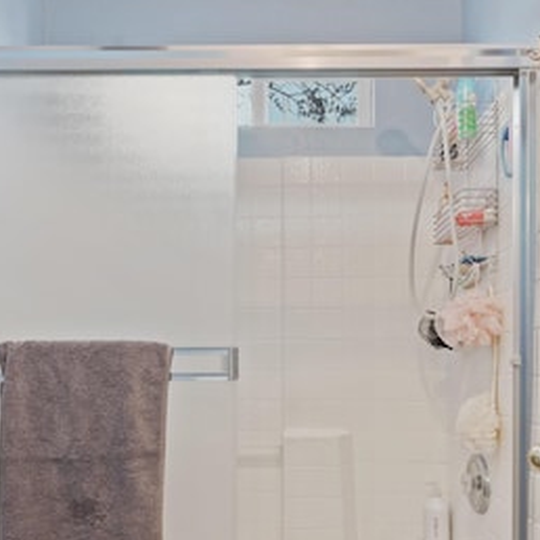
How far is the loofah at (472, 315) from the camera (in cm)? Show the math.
Endpoints: (438, 318), (506, 318)
Actual size ~ 16.3 cm
Size in pixels = 506 - 438 = 68 px
Focal length ~ 700 px
Depth = focal length * actual size / size in pixels = 700 * 16.3 / 68 = 167.8 cm
